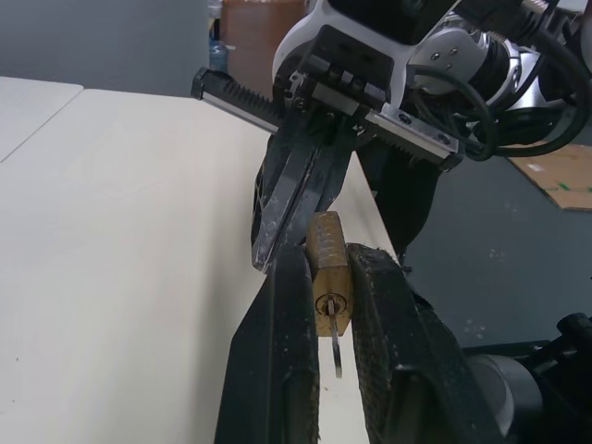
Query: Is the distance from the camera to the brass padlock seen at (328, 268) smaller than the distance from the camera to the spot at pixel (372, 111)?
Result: Yes
